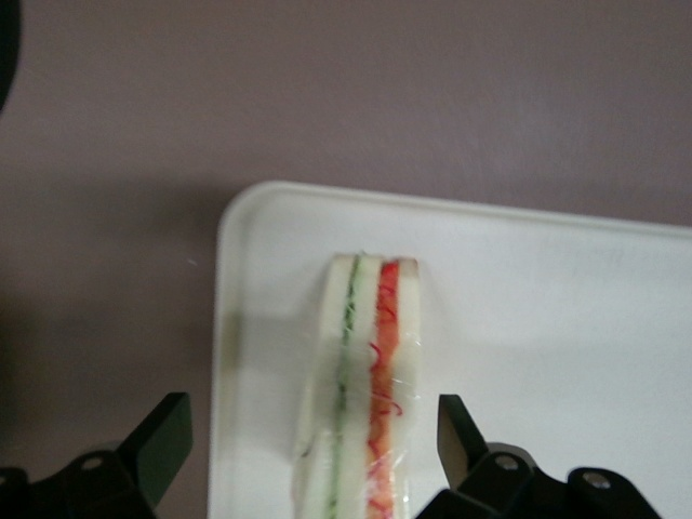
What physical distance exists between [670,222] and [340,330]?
20.2 cm

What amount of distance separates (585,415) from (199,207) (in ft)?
0.894

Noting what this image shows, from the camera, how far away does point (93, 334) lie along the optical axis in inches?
10.07

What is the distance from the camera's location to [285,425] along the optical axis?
0.268 metres

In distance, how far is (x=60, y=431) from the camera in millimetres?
270

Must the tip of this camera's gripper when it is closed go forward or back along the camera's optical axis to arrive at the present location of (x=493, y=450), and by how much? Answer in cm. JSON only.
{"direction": "back", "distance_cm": 5.1}

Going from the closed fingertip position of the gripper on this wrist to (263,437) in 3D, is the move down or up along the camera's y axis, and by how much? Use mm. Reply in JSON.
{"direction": "down", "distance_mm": 59}

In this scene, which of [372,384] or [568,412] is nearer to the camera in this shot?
[372,384]

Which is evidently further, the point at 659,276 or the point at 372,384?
the point at 659,276

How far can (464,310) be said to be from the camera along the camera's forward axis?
25.3 cm

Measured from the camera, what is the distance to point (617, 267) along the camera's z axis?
0.812 ft

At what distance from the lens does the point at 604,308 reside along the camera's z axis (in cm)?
25.3

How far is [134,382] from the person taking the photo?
263mm

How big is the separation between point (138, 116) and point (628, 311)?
307 millimetres

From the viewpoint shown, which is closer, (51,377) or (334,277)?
(334,277)

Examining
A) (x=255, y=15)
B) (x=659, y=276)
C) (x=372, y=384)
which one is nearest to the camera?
(x=372, y=384)

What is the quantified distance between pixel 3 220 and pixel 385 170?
22.1 centimetres

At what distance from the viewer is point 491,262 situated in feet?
0.809

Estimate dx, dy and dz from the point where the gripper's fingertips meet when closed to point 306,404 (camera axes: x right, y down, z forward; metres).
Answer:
(-0.008, 0.014, 0.036)

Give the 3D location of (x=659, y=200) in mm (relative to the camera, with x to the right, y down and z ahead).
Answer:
(178, -37, 240)

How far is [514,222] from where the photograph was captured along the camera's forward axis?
0.242 meters

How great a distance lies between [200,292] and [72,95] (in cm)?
12.7

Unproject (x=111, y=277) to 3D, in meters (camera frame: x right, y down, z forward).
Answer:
(-0.141, 0.007, 0.248)

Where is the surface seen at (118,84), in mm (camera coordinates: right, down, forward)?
(-125, -98, 225)

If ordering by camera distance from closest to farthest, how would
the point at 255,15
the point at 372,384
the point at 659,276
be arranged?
the point at 372,384, the point at 255,15, the point at 659,276

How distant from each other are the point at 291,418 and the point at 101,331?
12.9cm

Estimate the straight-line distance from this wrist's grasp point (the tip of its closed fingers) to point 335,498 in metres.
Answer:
0.045
